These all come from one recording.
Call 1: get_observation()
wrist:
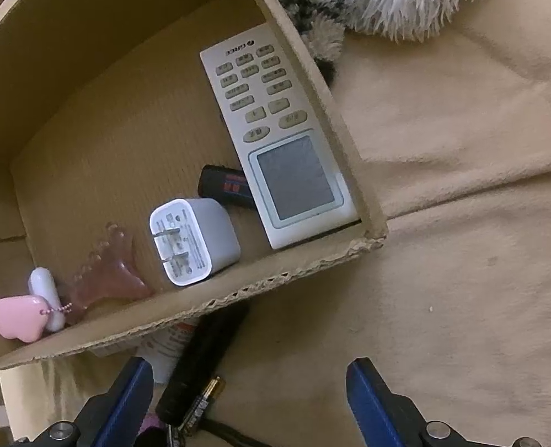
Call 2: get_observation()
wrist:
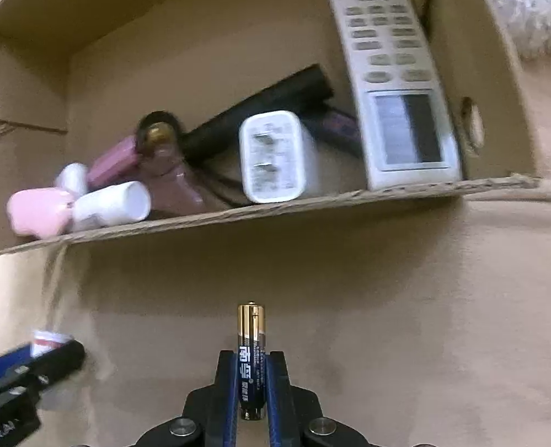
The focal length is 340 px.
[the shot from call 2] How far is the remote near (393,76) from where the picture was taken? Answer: 147 mm
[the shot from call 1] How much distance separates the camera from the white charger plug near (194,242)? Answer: 161 mm
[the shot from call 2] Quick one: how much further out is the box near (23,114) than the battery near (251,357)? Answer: 90 mm
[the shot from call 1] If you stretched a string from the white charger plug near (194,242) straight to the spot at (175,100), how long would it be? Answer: 102 mm
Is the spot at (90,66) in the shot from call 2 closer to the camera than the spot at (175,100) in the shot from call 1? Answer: No
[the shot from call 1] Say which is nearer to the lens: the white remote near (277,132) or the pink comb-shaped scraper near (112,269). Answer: The white remote
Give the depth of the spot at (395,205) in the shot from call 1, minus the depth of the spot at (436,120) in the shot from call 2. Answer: 25 mm
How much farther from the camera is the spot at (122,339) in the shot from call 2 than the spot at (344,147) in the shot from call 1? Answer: 104 mm
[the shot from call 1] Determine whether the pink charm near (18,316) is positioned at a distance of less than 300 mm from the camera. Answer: Yes
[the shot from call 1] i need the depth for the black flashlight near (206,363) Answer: 175 mm
